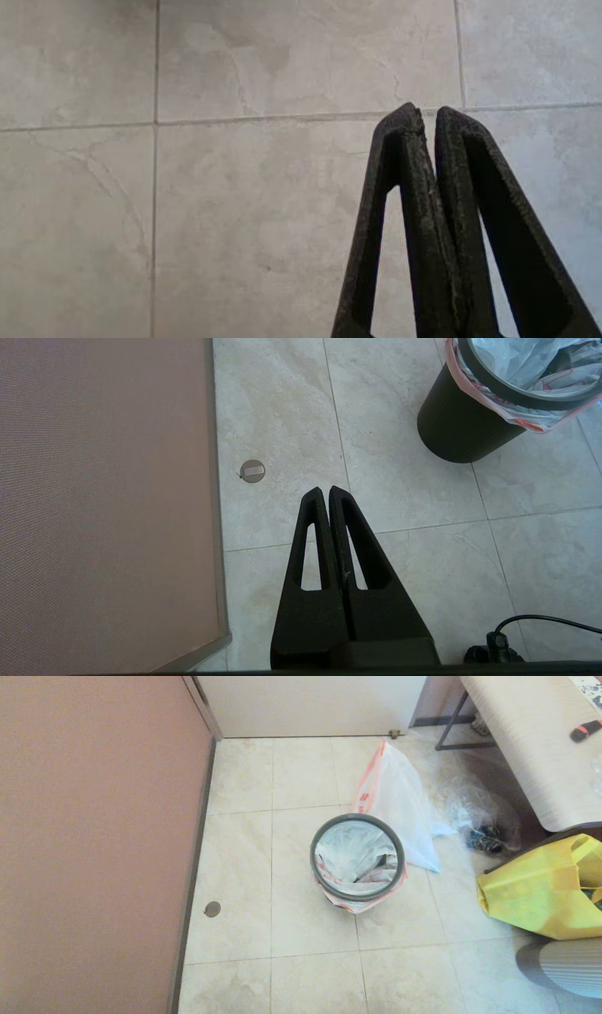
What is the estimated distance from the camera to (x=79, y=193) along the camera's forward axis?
687 millimetres

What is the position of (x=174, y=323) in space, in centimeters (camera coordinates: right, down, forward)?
(-11.5, 14.2, 65.2)

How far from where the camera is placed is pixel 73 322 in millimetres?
665

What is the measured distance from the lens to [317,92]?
0.673m

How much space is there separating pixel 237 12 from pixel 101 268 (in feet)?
0.922

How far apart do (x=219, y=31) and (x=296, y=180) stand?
17.2 centimetres

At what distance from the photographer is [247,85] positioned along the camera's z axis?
685mm

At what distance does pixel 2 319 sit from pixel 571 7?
0.620 m

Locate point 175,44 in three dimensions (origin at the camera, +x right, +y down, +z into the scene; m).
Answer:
(-0.125, -0.125, 0.703)

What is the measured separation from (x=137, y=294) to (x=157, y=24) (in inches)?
10.50

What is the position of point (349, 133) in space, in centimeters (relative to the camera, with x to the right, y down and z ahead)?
(4.7, -3.5, 66.1)

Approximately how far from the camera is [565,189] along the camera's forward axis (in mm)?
622

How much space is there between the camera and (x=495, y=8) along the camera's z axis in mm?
662

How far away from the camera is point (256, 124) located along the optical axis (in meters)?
0.676

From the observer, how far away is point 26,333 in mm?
669

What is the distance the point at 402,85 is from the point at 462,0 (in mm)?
107

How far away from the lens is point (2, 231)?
2.266 ft

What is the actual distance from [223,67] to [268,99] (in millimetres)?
57
